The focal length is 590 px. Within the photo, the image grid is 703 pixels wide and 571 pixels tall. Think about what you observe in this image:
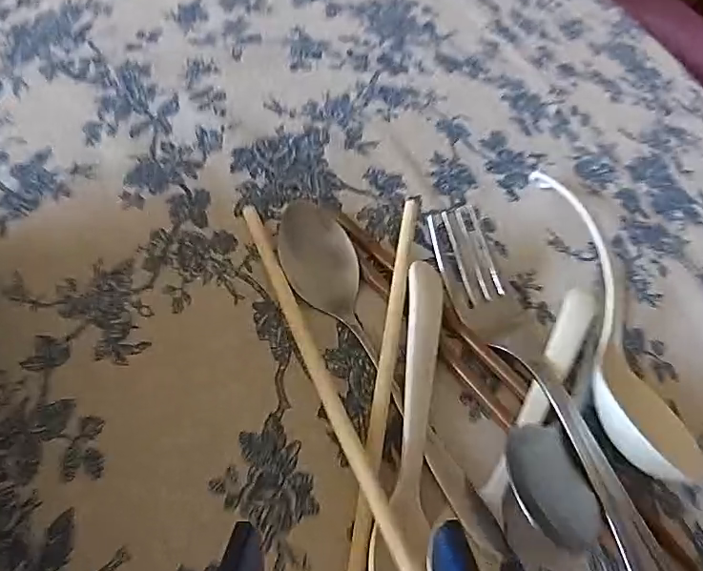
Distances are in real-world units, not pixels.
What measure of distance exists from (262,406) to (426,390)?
0.179 feet

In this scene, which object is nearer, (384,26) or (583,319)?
(583,319)

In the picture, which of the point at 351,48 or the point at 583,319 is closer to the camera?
the point at 583,319

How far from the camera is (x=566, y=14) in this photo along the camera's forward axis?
0.497 m

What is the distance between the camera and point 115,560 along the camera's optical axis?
0.144m

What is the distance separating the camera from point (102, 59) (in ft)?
0.987

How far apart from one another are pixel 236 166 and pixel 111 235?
0.213 ft

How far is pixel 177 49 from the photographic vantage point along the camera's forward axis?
0.317 m

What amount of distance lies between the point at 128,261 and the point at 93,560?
11.2 cm

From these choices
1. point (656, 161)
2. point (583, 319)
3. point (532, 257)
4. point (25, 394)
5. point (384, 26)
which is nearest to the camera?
point (25, 394)

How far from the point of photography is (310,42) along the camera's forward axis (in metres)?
0.343

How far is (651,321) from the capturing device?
249mm

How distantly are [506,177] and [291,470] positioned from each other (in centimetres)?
19.0

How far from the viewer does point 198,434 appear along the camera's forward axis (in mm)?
174

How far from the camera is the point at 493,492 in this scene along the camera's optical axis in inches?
7.09

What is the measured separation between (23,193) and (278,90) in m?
0.142

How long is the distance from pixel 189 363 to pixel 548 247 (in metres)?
0.169

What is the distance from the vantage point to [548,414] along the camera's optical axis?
0.640 ft

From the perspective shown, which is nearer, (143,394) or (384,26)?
(143,394)

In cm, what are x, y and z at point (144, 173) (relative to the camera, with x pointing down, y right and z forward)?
(-5.1, -8.9, 24.3)

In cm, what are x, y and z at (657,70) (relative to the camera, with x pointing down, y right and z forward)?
(-21.4, 28.1, 47.2)

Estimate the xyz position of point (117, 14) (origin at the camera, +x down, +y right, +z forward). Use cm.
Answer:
(-18.6, -15.1, 34.0)

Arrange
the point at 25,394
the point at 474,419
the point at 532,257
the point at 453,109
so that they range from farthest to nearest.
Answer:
the point at 453,109, the point at 532,257, the point at 474,419, the point at 25,394
